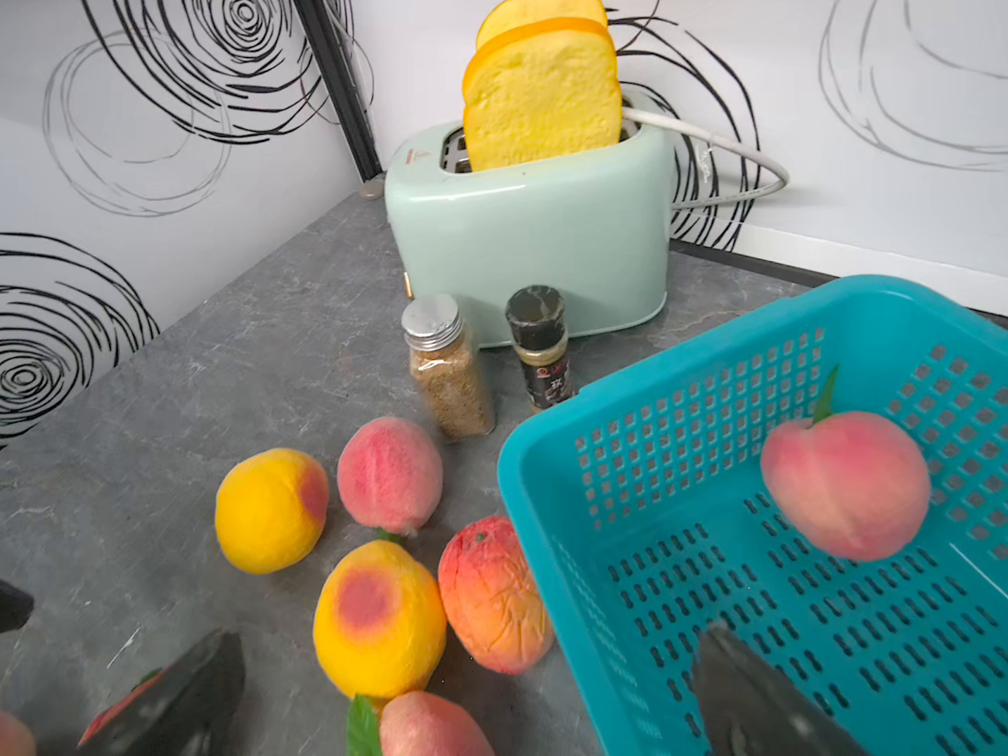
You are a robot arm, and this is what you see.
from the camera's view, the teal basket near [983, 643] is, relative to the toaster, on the right.
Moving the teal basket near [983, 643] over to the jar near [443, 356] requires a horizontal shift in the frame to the left.
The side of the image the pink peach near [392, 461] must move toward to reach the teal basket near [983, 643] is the right.
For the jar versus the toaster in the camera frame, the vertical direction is down.
